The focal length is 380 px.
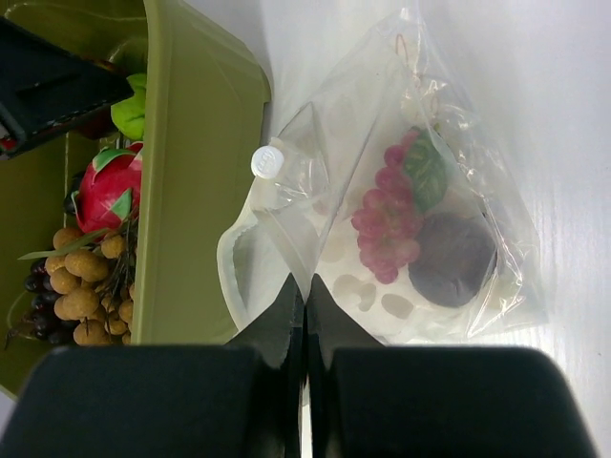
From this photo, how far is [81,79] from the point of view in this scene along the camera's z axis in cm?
24.3

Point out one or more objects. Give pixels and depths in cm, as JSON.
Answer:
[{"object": "zip-top bag", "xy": [478, 239], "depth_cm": 29.4}]

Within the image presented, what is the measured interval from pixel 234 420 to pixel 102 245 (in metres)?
0.331

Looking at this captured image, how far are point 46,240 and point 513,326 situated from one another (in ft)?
1.639

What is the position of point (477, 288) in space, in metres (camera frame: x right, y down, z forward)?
(0.134, 0.044, 0.295)

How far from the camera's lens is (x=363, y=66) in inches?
12.96

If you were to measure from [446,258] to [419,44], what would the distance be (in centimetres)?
17.8

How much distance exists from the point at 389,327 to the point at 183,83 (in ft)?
0.837

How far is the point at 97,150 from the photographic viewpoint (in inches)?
18.20

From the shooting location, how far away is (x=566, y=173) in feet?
0.896

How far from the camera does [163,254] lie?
0.856 feet

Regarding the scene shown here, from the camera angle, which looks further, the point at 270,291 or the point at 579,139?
the point at 270,291

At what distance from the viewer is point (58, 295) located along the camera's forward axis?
0.393 metres

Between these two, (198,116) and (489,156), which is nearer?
(198,116)

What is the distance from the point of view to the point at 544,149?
278mm

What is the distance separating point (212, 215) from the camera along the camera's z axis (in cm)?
30.7

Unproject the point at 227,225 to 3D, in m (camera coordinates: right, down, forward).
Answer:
(-0.073, -0.007, 0.333)

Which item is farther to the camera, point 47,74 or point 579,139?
point 579,139
